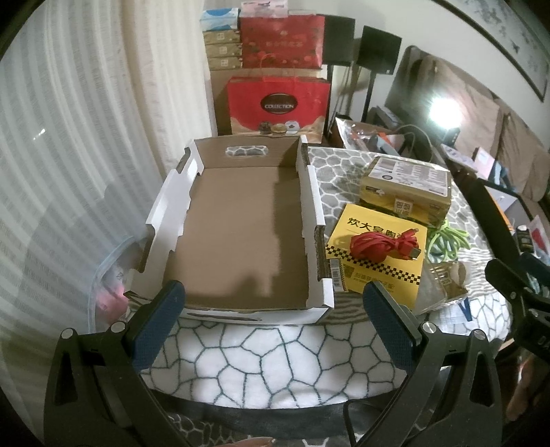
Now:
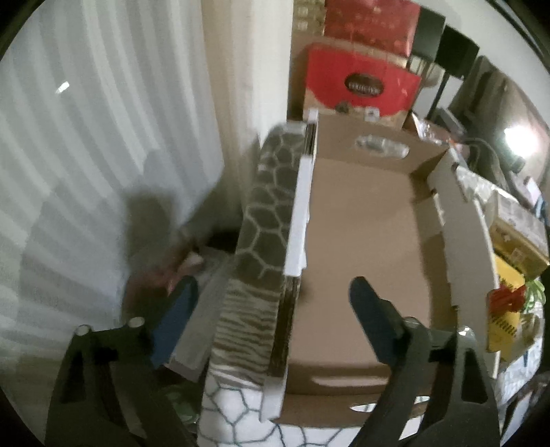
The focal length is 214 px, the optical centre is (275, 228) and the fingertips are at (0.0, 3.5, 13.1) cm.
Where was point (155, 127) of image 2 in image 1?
[110, 164]
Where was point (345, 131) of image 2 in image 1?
[217, 147]
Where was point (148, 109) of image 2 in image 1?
[103, 152]
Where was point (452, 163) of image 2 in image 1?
[298, 146]
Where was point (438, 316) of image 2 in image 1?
[290, 264]
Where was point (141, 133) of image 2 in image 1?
[100, 170]
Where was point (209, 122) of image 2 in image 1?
[146, 158]
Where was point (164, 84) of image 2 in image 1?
[111, 136]
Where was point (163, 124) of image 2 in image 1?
[114, 162]
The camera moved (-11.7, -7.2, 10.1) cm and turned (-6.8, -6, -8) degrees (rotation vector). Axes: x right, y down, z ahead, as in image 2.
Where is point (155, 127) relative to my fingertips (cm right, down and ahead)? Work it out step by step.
Match in image 1: (110, 164)
Lens distortion: too large to triangulate
Depth by eye ≈ 24.1 cm
Right of the camera ≈ -16.8 cm
Down from the camera ≈ -14.1 cm
From the fingertips = (right, down, depth) − fingertips = (-16.8, -14.1, 24.1) − (0.0, 3.5, 13.1) = (-16.8, -17.6, 11.0) cm
Between the fingers? no
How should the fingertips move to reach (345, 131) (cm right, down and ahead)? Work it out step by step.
Match in image 1: (217, 147)
Lens distortion: too large to triangulate
Depth by eye ≈ 20.8 cm
Right of the camera ≈ 7.7 cm
Down from the camera ≈ -10.6 cm
From the fingertips = (right, down, depth) − fingertips = (7.7, -10.6, 20.8) − (0.0, 3.5, 13.1) = (7.7, -14.1, 7.7) cm
Between the fingers? no
